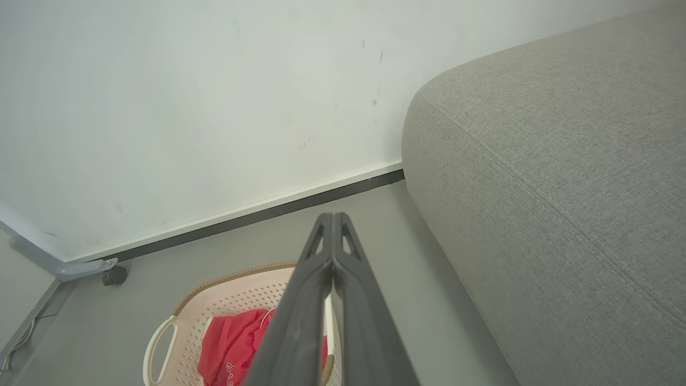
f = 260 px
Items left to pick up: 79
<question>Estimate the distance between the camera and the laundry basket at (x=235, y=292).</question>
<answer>Approx. 51.0 cm</answer>
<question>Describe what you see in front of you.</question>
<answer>My gripper is pointing over a pale basket holding red fabric, on a grey floor between a white wall and a large grey upholstered piece of furniture.</answer>
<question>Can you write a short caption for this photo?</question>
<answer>A gripper hovers above a basket beside a grey sofa-like piece of furniture.</answer>
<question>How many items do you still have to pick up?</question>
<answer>79 items</answer>
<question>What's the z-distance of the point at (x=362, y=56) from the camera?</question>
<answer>Approx. 54.7 cm</answer>
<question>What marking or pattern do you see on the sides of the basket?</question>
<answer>Rows of small holes</answer>
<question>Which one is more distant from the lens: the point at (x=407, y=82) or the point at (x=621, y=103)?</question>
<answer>The point at (x=407, y=82)</answer>
